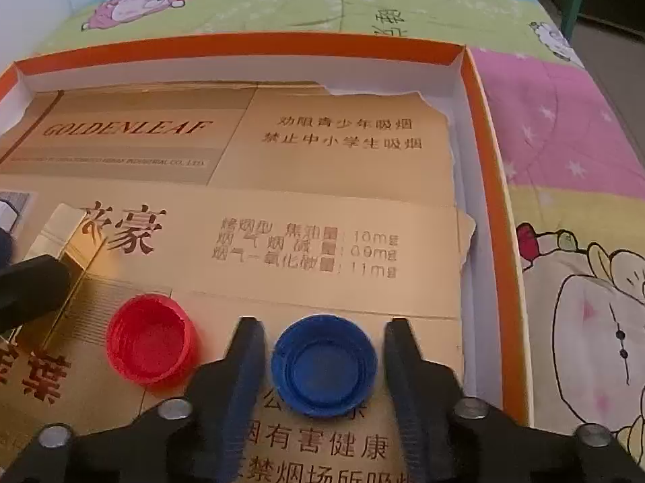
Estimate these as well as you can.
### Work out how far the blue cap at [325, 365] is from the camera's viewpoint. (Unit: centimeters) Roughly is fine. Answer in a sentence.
The camera is separated from the blue cap at [325, 365] by 12 cm.

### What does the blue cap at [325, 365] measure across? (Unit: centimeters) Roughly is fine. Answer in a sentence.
To fit around the blue cap at [325, 365], the fingers should spread 3 cm.

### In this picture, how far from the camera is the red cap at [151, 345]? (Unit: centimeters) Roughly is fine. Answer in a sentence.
The distance from the camera to the red cap at [151, 345] is 13 cm.

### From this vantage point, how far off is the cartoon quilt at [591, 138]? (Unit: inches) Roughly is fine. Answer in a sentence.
The cartoon quilt at [591, 138] lies at roughly 8 in from the camera.

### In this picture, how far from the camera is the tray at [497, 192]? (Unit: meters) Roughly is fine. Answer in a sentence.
From the viewpoint of this photo, the tray at [497, 192] is 0.13 m away.

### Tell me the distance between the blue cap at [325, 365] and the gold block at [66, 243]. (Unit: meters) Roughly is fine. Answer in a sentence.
As the crow flies, the blue cap at [325, 365] to the gold block at [66, 243] is 0.10 m.

